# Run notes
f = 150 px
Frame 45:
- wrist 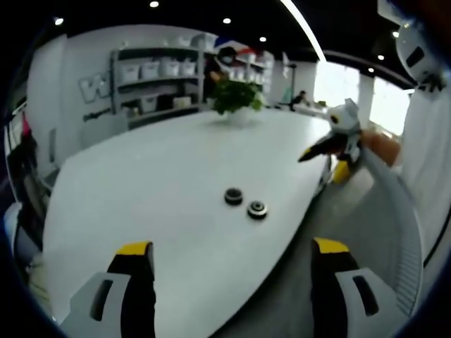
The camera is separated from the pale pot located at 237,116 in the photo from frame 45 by 90.4 centimeters.
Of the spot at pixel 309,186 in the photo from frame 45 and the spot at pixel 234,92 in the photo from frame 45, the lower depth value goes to the spot at pixel 309,186 in the photo from frame 45.
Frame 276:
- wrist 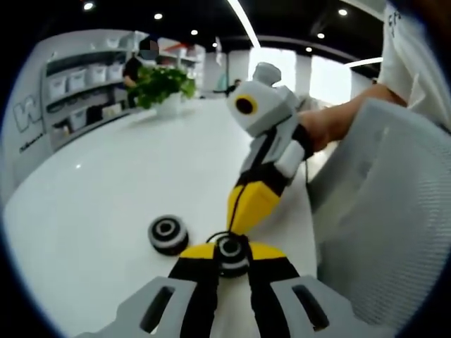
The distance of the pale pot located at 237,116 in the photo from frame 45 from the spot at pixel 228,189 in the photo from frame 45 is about 66.1 centimeters.
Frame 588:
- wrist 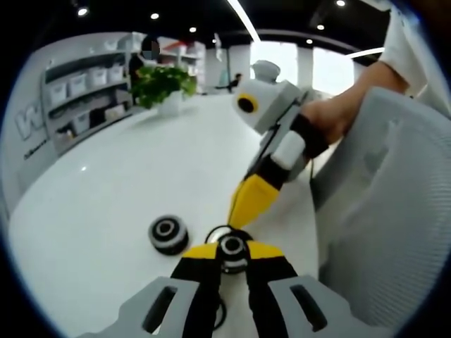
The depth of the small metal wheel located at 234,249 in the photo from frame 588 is 11.9 centimeters.
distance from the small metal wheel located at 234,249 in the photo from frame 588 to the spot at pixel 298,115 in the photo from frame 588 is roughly 13.9 centimeters
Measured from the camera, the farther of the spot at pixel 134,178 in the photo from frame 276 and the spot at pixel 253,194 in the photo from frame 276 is the spot at pixel 134,178 in the photo from frame 276.
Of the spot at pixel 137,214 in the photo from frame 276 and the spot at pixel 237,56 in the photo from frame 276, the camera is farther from the spot at pixel 237,56 in the photo from frame 276.
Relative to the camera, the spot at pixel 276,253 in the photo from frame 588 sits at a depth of 8.4 centimeters.
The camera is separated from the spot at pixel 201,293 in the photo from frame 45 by 16.5 centimeters.
